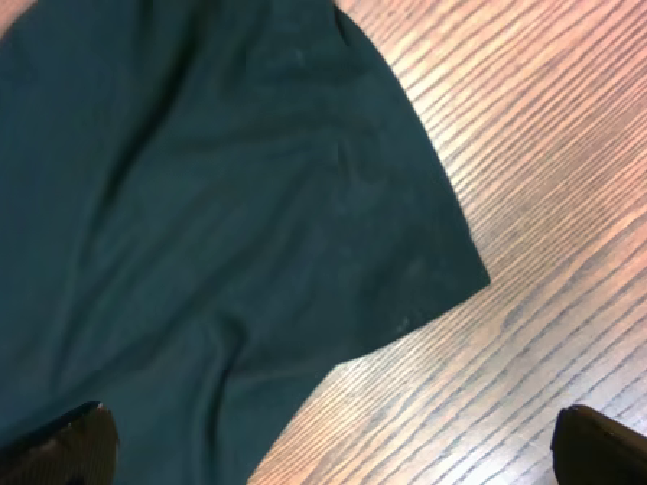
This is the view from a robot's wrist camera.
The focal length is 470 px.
Sideways move to line up with the dark fabric at <172, 230>, please. (in centimetres) Number only. Positive means left.
11.0

what's the forward distance to the dark fabric at <172, 230> from the fingertips along the gripper's pointing direction
(in centimetres) Number only.
22.0

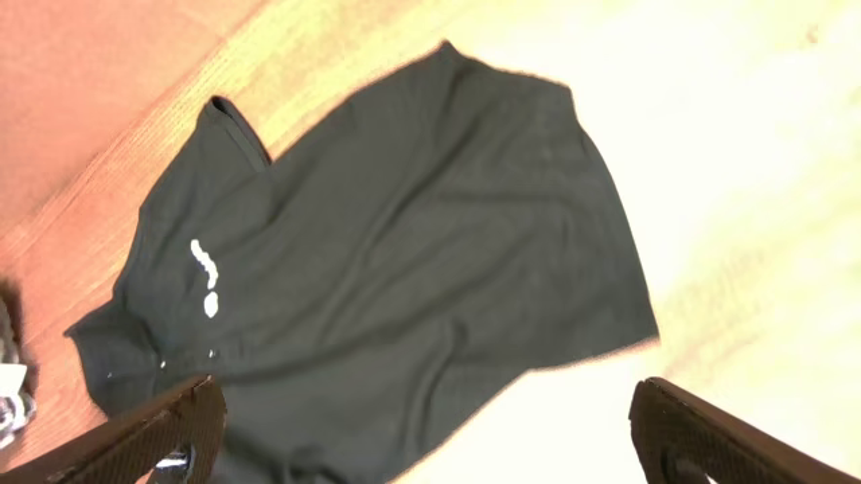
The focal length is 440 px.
Sideways move to line up with the dark fabric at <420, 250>, please. (in centimetres) Number only. Count left as positive.
0.8

what's the forward distance to the dark fabric from the fingertips along the gripper's pointing direction
(in centimetres) Number only.
30.6

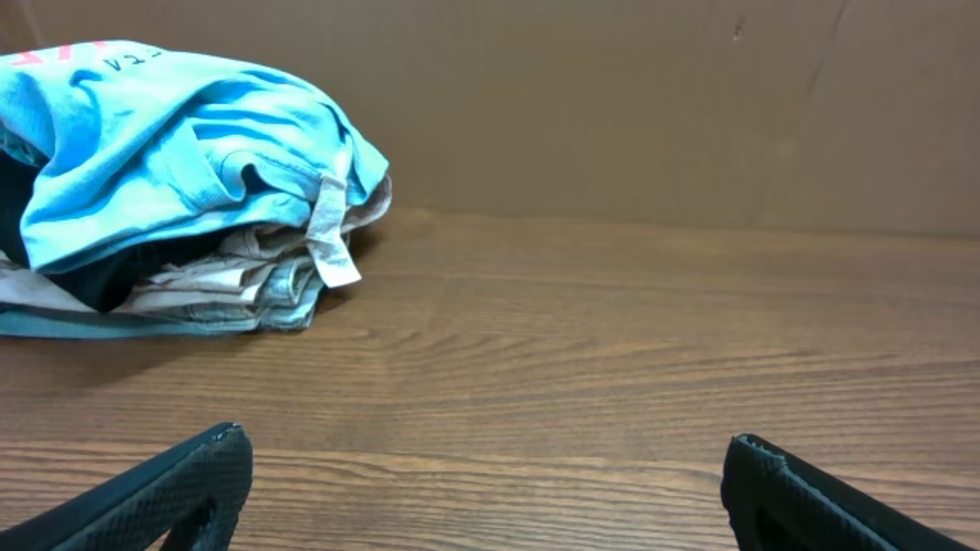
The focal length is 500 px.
Sideways move to line up with the dark fabric at <100, 283>, please. (in centimetres) Number only. Positive means left.
23.0

what's the forward distance to the dark fabric at <100, 283> from the fingertips along the gripper's pointing direction
(in centimetres) Number only.
18.6

